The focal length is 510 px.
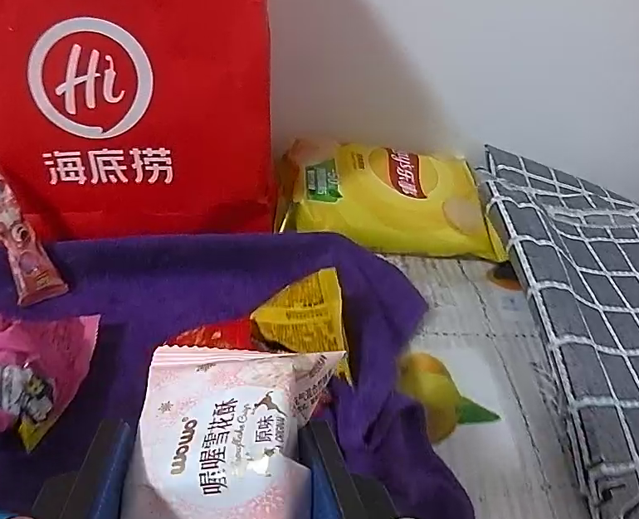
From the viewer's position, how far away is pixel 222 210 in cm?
34.4

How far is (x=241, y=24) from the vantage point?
0.263 metres

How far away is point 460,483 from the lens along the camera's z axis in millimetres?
251

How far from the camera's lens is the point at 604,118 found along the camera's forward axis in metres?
0.463

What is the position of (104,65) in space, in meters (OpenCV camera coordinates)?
(-0.123, -0.121, 0.272)

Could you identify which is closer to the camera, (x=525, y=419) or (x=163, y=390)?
(x=163, y=390)

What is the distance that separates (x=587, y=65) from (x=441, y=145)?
0.582 ft

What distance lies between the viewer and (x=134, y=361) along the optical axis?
0.982 ft

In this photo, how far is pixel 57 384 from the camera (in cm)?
25.0

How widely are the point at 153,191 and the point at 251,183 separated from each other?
0.067 metres

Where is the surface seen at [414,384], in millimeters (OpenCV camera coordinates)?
(60, 75, 306)

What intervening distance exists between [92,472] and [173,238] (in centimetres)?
27.3

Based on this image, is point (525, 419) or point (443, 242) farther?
point (443, 242)

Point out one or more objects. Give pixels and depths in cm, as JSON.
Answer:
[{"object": "fuzzy purple towel", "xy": [122, 272], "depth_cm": 34.7}, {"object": "glossy pale-pink pouch", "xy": [226, 479], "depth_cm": 9.0}]

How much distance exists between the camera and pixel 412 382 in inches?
12.04

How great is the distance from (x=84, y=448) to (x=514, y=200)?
349 mm

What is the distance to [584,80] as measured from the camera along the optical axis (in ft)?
1.436

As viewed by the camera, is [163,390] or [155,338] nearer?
[163,390]
